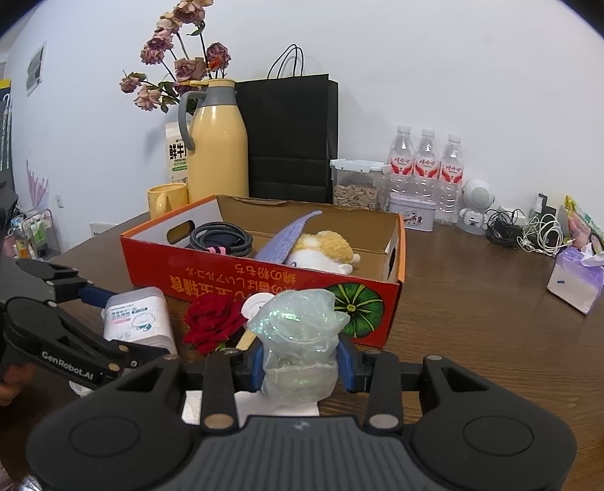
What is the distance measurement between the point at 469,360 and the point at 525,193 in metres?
0.603

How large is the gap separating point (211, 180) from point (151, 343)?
432 millimetres

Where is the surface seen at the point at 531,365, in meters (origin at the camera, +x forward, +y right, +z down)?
(0.208, 0.239, 0.097)

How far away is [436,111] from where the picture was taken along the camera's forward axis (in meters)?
0.545

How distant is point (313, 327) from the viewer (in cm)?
12.8

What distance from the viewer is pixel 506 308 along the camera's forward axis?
0.302m

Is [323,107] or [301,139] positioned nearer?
[323,107]

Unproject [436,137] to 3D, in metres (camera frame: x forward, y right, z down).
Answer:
(0.573, 0.327, -0.330)

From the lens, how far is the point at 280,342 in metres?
0.123

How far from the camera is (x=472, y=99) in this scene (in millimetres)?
496

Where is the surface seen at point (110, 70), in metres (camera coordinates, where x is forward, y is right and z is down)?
(0.729, -0.809, -0.849)

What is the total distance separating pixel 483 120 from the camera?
0.510m

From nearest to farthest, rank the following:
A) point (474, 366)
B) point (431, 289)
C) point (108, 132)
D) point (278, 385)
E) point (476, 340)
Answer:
point (278, 385) < point (474, 366) < point (476, 340) < point (431, 289) < point (108, 132)

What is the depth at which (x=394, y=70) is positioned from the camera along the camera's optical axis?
1.737ft

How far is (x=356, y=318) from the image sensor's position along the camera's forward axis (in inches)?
9.31

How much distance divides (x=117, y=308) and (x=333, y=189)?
0.502m

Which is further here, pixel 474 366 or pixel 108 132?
pixel 108 132

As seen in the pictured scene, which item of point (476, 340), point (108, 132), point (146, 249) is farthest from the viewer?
point (108, 132)

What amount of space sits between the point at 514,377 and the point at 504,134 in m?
0.617

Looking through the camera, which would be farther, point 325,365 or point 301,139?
point 301,139

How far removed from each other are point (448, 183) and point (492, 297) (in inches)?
13.71

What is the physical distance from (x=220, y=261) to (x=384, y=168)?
1.411 ft

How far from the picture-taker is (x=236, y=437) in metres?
0.050
